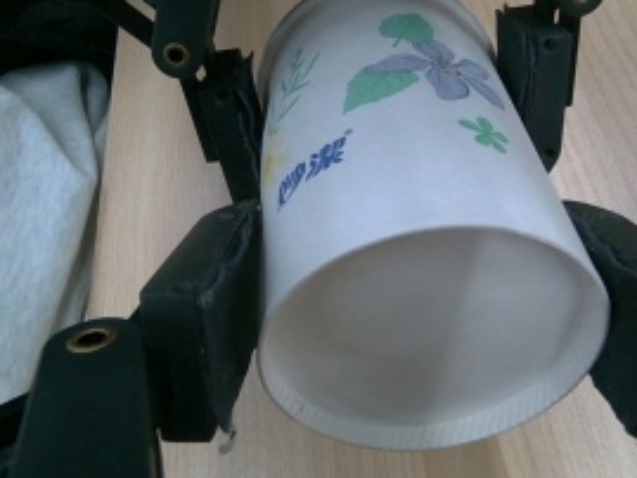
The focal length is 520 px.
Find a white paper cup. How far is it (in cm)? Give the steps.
Position in the image: (434, 323)
Edges: (264, 212), (564, 212)
Size in the image = 564 - 264 = 300 px
True size: about 4.4 cm
Depth = focal length * true size / size in the image = 520 * 4.4 / 300 = 7.6 cm
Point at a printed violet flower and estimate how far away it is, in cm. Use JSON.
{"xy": [455, 76], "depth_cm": 8.3}
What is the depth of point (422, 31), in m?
0.091
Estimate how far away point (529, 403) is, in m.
0.078
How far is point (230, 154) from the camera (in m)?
0.117
